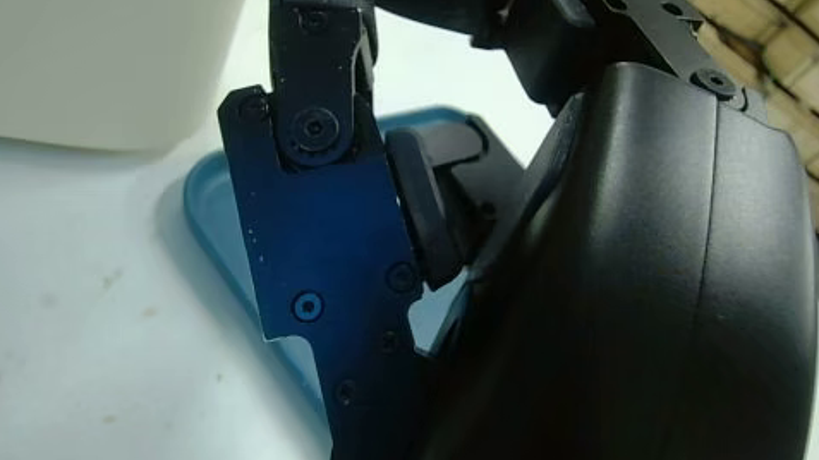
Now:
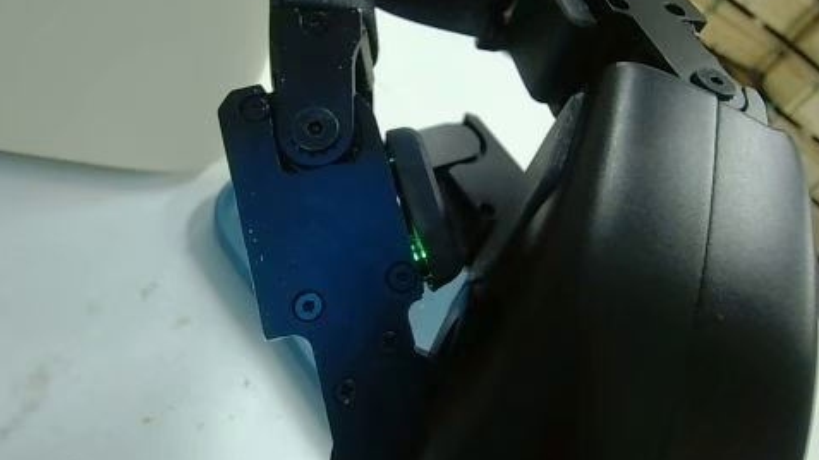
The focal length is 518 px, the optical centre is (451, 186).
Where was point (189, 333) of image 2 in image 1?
[156, 325]
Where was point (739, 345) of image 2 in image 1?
on the gripper
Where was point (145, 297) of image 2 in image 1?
[107, 287]
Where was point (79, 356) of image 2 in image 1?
[34, 352]
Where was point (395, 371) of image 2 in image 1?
on the gripper
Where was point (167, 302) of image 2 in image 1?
[132, 292]
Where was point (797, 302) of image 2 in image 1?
on the gripper
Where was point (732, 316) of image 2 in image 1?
on the gripper
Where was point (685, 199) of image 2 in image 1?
on the gripper
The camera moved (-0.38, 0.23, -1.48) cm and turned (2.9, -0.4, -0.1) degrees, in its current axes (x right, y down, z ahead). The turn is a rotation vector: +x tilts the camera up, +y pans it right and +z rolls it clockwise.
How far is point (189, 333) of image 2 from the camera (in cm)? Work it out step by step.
Same point in image 1: (156, 325)
Lens distortion: small
Corrected for the turn = (156, 325) rotated by (-2.9, 0.4, 0.1) degrees = (156, 352)
Shift in x = 156 - 189 = -33 px
Pixels from centre = 156 - 451 = -295 px
Depth = (focal length * move right - pixels from centre * move ahead) / shift = (518 * (-0.38) - (-295) * (-1.48)) / (-33) = (-196.84 - 436.6) / (-33) = -633.44 / (-33) = 19.2 cm
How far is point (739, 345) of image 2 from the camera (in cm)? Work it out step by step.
Same point in image 1: it moves with the camera, so can't triangulate
Estimated depth: about 5.5 cm
